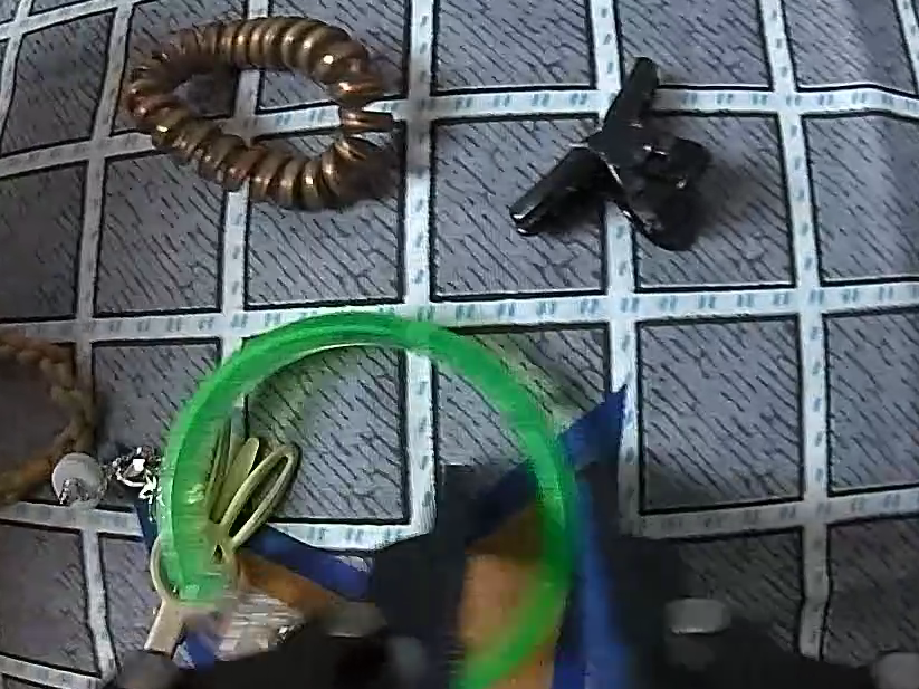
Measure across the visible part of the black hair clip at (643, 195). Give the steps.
Real size ~ 2.8 cm
Endpoints: (580, 141), (695, 239)
Size in the image = sqrt((695 - 580)**2 + (239 - 141)**2) = 151 px
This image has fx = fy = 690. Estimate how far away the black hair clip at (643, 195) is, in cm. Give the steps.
Distance from the camera = focal length * real size / size in the image = 690 * 2.8 / 151 = 12.8 cm
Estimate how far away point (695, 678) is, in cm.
7.5
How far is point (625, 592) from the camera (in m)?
0.09
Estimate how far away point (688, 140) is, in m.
0.12
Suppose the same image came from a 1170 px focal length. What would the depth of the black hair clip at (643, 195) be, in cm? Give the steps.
Distance from the camera = focal length * real size / size in the image = 1170 * 2.8 / 151 = 21.7 cm
